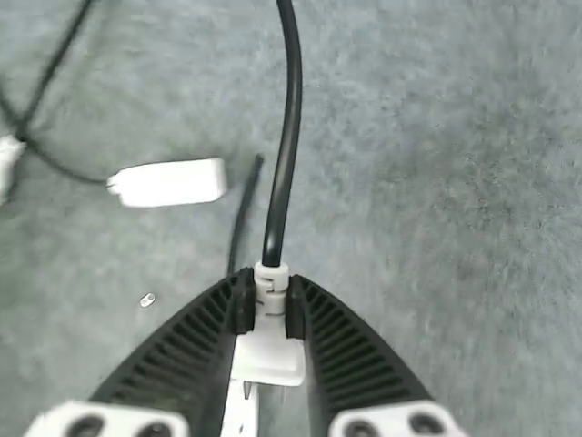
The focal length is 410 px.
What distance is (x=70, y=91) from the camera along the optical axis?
23.3cm

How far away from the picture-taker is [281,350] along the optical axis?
0.431 feet

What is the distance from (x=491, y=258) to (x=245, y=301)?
0.200 metres

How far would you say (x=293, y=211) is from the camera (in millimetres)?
249

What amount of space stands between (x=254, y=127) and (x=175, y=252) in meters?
0.088

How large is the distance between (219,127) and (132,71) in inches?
2.23

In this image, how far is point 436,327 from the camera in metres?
0.264

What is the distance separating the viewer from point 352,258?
0.836 feet

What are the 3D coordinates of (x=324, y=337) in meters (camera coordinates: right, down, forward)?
(0.009, 0.030, 0.103)

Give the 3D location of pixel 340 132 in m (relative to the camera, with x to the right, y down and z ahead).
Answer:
(0.032, -0.049, 0.245)

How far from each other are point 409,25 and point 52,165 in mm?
221

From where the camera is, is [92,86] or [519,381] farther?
[519,381]

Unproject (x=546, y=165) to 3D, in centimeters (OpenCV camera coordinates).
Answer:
(15.9, -3.1, 25.5)

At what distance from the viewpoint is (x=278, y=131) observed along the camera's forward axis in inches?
9.54

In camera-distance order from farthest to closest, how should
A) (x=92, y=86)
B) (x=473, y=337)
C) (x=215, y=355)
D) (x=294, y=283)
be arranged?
1. (x=473, y=337)
2. (x=92, y=86)
3. (x=294, y=283)
4. (x=215, y=355)

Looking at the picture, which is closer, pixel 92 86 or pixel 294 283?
pixel 294 283

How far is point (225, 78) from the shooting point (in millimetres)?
237

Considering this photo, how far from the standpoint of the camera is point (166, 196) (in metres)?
0.230

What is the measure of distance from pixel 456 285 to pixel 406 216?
0.055 metres

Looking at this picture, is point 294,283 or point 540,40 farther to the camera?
point 540,40

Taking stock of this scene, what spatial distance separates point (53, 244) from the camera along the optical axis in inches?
9.64

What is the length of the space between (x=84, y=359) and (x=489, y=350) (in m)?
0.255

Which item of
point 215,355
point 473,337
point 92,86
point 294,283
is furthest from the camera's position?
point 473,337
